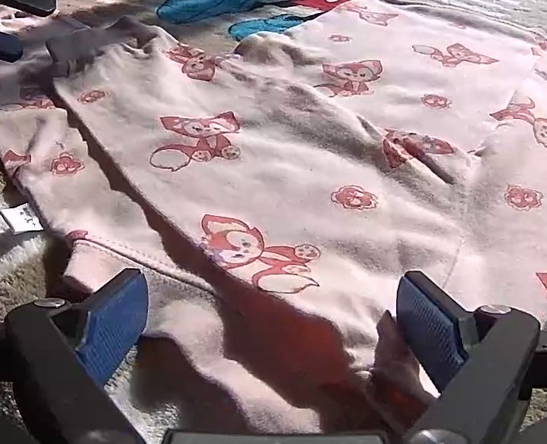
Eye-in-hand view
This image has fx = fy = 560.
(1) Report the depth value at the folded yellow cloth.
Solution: Not found
(2) Please report the distance between the lens and the surface at (240, 279).
Solution: 17.4 centimetres
(3) What's the distance to the white tag from the camera position?
Solution: 20.4 centimetres
